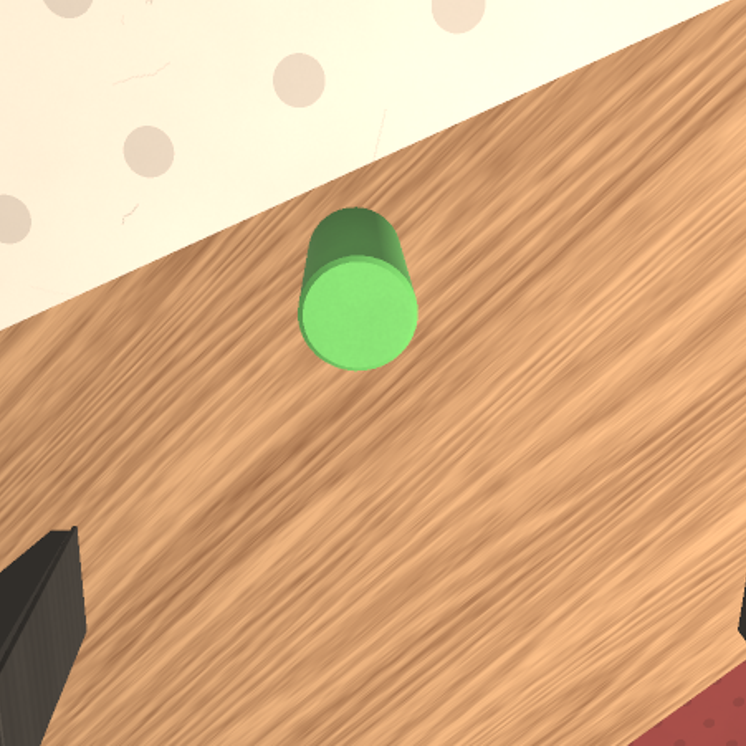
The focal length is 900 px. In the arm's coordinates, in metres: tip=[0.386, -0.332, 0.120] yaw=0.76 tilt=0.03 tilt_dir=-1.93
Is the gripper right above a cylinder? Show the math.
Cylinder: pixel (356, 291)
Where the gripper would land: (378, 314)
Offset right in the picture ≈ -0.007 m
Offset up in the picture ≈ 0.022 m
Picture right, in the arm's axes = (cos(yaw), sin(yaw)) = (cos(0.76), sin(0.76)) = (0.725, 0.689)
Picture up, in the arm's axes = (-sin(yaw), cos(yaw)) = (-0.689, 0.725)
Move = offset right × picture right + offset up × picture up = -0.007 × (0.725, 0.689) + 0.022 × (-0.689, 0.725) = (-0.020, 0.011) m
New position = tip + move = (0.386, -0.332) + (-0.020, 0.011) = (0.366, -0.321) m
Distance to move = √((-0.020)² + 0.011²) = 0.023 m
Lined up (within 0.02 m)? 0.023 ≥ 0.02, so no
